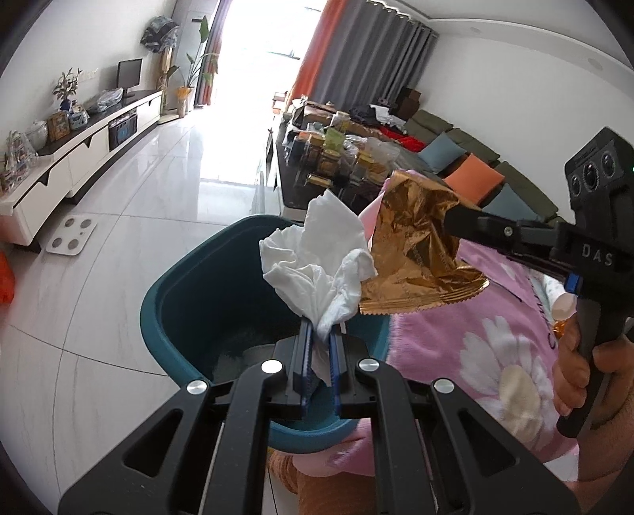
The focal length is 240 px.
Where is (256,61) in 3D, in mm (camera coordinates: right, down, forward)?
(-922, -2837, 2642)

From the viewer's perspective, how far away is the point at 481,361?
0.484 feet

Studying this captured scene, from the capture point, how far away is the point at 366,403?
66 mm

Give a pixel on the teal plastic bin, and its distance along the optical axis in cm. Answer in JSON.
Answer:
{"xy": [174, 301], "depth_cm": 17.7}

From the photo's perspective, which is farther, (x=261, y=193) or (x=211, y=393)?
(x=261, y=193)

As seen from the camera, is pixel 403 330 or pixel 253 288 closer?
pixel 403 330

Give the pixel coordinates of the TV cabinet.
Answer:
(79, 159)

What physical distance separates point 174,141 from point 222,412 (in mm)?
2387

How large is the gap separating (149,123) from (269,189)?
5.179 feet

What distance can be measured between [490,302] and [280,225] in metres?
0.251

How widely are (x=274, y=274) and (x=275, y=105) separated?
393.5 cm

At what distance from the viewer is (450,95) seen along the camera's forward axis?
2.309 m

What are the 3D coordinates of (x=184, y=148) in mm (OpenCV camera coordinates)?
(-1152, -908, 1696)

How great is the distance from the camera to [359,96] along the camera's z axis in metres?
3.053

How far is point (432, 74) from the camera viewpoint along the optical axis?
101.13 inches

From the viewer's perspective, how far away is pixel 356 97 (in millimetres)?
3053

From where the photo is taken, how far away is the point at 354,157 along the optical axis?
100.7 cm

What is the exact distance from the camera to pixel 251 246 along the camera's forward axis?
0.861ft

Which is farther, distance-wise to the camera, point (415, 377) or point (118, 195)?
point (118, 195)
